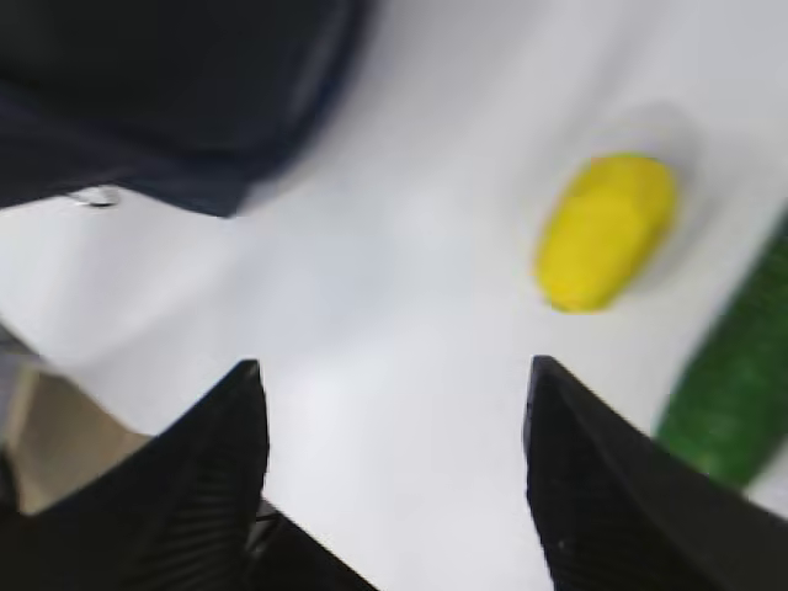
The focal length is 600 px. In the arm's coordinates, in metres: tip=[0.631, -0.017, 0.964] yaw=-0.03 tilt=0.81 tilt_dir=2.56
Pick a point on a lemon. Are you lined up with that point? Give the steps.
Lemon: pixel (605, 230)
Spot straight below the gripper: (668, 319)
Offset right in the image ≈ -0.010 m
Offset up in the image ≈ 0.037 m
Image right, in the arm's axes = (cos(yaw), sin(yaw)) = (cos(-0.03), sin(-0.03)) = (1.000, -0.030)
Image up, in the arm's axes = (-sin(yaw), cos(yaw)) = (0.030, 1.000)
Move = offset right × image right + offset up × image up = -0.010 × (1.000, -0.030) + 0.037 × (0.030, 1.000) = (-0.009, 0.037) m
Goal = tip + move = (0.631, -0.017) + (-0.009, 0.037) = (0.622, 0.020) m
Distance to move = √((-0.009)² + 0.037²) = 0.038 m
Lined up (within 0.02 m)? 0.038 ≥ 0.02, so no
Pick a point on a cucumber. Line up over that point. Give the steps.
Cucumber: pixel (736, 393)
Spot straight below the gripper: (668, 319)
Offset right in the image ≈ 0.034 m
Offset up in the image ≈ -0.020 m
Image right, in the arm's axes = (cos(yaw), sin(yaw)) = (cos(-0.03), sin(-0.03)) = (1.000, -0.030)
Image up, in the arm's axes = (-sin(yaw), cos(yaw)) = (0.030, 1.000)
Move = offset right × image right + offset up × image up = 0.034 × (1.000, -0.030) + (-0.020) × (0.030, 1.000) = (0.033, -0.021) m
Goal = tip + move = (0.631, -0.017) + (0.033, -0.021) = (0.664, -0.038) m
Distance to move = √(0.033² + (-0.021)²) = 0.039 m
Lined up already (within 0.02 m)? 0.039 ≥ 0.02, so no
